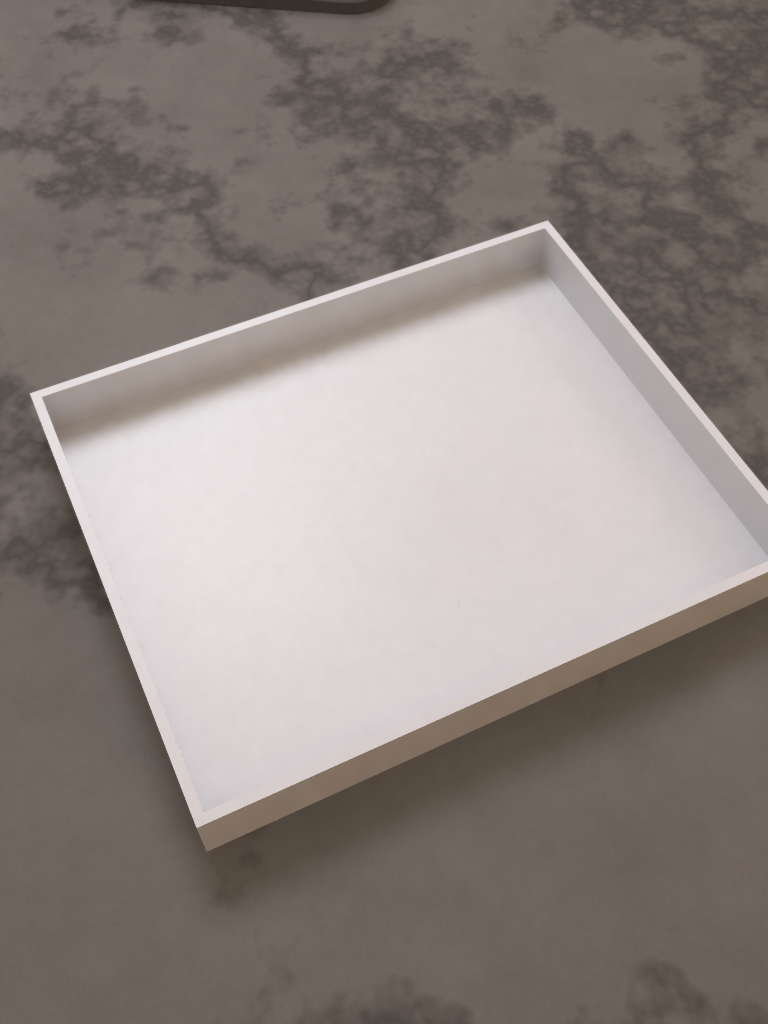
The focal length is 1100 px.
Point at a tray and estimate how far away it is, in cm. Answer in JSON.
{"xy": [396, 518], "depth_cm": 40.5}
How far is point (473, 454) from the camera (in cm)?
42.1
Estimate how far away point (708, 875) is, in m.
0.34
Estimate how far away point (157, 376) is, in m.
0.43
